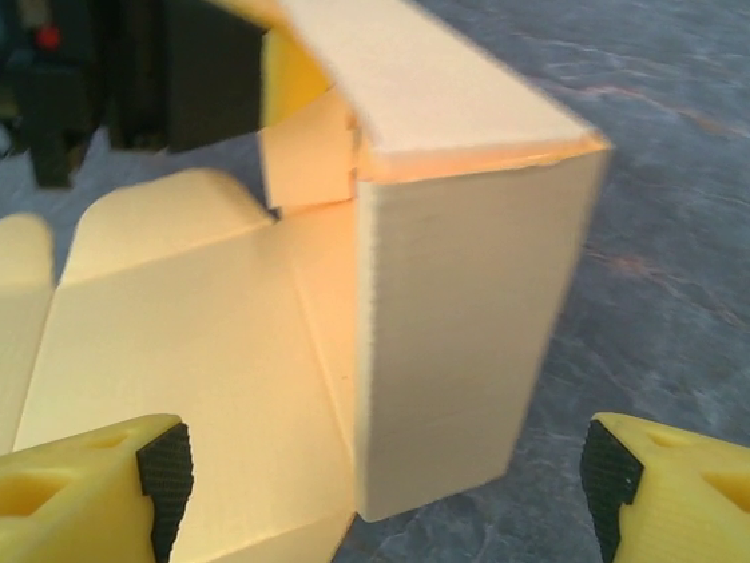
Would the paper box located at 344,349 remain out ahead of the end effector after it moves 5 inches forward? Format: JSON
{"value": false}
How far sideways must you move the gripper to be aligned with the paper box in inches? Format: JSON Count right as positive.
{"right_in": -0.6}
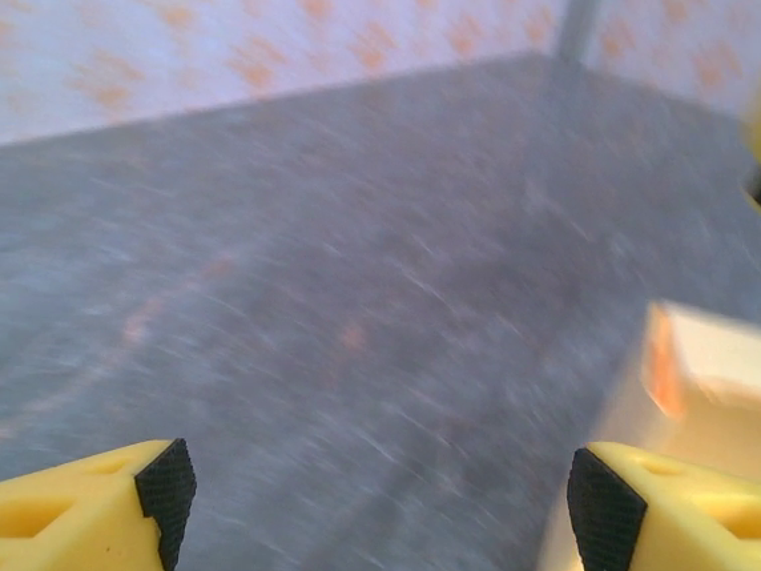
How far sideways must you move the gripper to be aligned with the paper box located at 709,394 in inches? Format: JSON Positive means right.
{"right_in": 2.9}
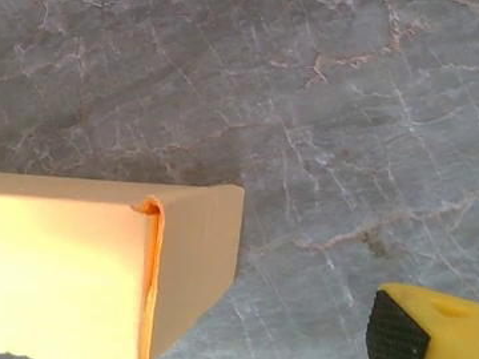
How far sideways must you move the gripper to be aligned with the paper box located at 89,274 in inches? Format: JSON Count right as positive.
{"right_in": -0.8}
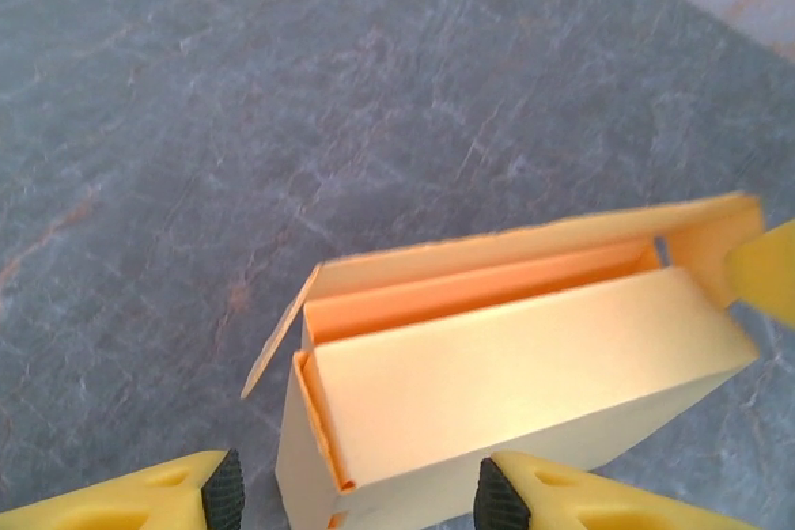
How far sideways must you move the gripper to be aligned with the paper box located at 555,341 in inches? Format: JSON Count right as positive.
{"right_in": 2.3}
